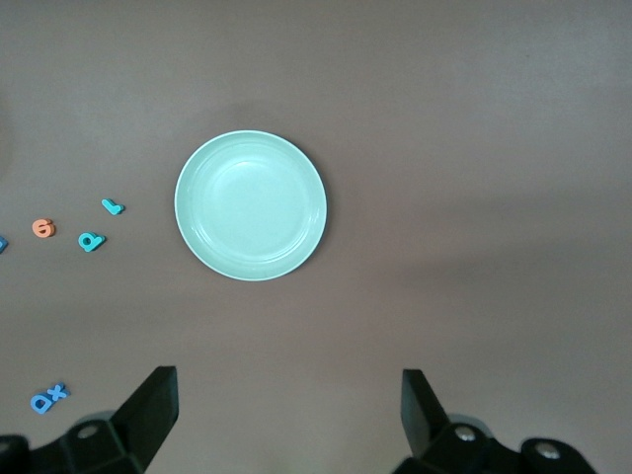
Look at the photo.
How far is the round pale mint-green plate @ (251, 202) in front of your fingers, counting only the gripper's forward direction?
Roughly 36.6 centimetres ahead of the tips.

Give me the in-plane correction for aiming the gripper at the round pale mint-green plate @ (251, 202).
Roughly 7.7 centimetres left and 6.6 centimetres up.

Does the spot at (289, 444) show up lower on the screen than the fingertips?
Yes.

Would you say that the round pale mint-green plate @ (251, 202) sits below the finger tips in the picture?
No.

